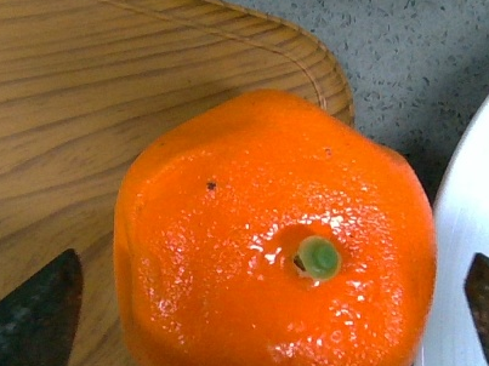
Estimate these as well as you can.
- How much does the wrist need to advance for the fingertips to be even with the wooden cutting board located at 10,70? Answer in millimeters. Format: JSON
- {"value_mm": 61}
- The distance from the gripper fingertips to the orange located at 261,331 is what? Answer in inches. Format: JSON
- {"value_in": 0.7}
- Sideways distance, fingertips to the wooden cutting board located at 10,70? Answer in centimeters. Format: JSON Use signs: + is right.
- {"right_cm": -7.3}
